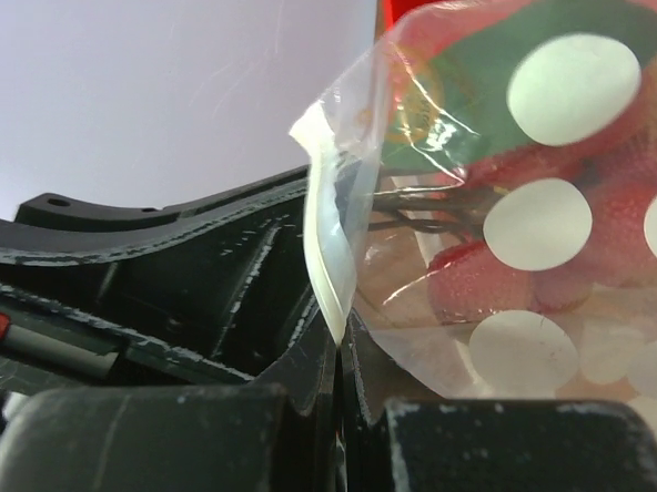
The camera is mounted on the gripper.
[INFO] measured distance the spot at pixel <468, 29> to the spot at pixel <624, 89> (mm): 51
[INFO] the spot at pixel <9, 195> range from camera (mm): 493
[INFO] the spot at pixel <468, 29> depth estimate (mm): 136
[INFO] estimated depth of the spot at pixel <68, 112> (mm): 492
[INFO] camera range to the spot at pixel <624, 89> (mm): 131
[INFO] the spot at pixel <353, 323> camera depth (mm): 123
